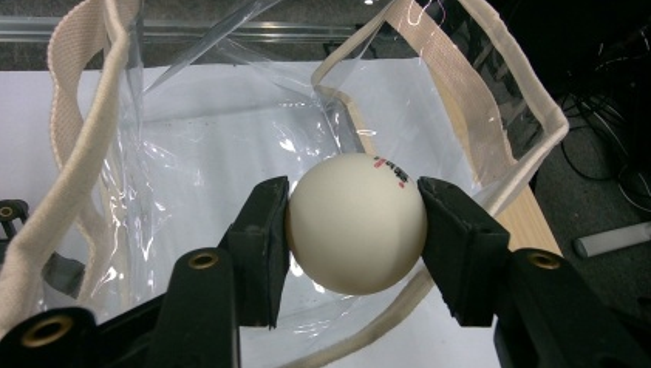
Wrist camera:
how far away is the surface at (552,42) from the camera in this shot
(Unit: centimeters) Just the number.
124.3
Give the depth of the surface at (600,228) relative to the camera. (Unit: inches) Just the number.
48.8
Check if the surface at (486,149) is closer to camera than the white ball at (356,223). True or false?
False.
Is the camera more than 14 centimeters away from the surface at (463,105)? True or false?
True.
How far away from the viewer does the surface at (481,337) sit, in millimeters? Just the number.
317
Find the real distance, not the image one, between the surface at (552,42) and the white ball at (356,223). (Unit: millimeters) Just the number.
1530
